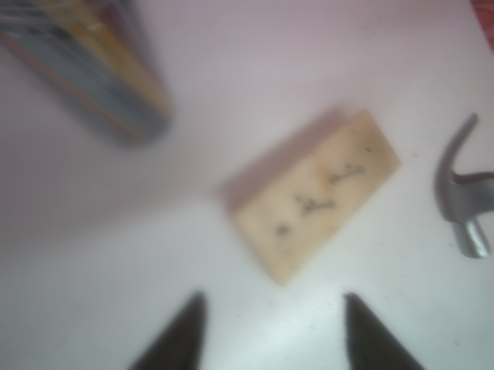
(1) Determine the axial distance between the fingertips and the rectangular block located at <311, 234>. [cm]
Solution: Still 10.7 cm.
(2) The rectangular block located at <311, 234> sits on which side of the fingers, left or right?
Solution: I'm going with right.
